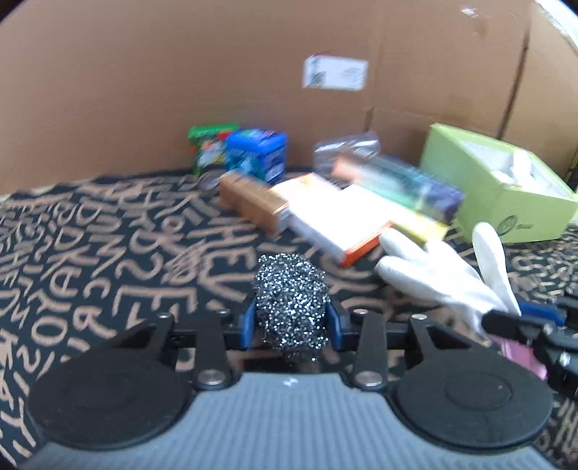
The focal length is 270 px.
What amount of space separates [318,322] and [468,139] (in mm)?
393

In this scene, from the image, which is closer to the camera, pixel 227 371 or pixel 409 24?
pixel 227 371

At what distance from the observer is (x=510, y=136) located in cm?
40.9

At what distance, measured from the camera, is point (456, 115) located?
364 millimetres

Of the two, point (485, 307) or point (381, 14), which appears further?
point (381, 14)

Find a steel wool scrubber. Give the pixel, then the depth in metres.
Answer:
[290,298], 0.129 metres

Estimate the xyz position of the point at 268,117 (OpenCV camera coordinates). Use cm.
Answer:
(-2.7, -15.3, 32.0)

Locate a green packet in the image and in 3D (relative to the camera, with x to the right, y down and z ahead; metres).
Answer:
(209, 145), at (-0.098, -0.113, 0.307)

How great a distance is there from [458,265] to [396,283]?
50 millimetres

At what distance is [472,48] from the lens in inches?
10.82

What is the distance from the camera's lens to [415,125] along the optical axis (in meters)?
0.368

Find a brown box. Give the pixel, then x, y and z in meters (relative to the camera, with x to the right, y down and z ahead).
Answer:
[253, 204], at (-0.034, -0.030, 0.249)

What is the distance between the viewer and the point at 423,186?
258 millimetres

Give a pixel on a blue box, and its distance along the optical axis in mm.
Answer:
[262,154], 281 mm

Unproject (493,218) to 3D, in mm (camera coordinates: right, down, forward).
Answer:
(232, -22, 242)

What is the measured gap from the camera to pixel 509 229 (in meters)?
0.258

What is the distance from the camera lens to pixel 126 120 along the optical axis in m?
0.274

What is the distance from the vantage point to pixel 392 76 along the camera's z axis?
306mm

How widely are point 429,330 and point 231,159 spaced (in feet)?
0.908

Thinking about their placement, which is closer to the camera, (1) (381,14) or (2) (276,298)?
(2) (276,298)

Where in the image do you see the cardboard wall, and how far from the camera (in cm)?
[180, 72], 25.5 cm

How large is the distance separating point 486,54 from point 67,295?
0.644m

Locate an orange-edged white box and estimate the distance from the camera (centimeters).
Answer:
(336, 217), 25.0 centimeters
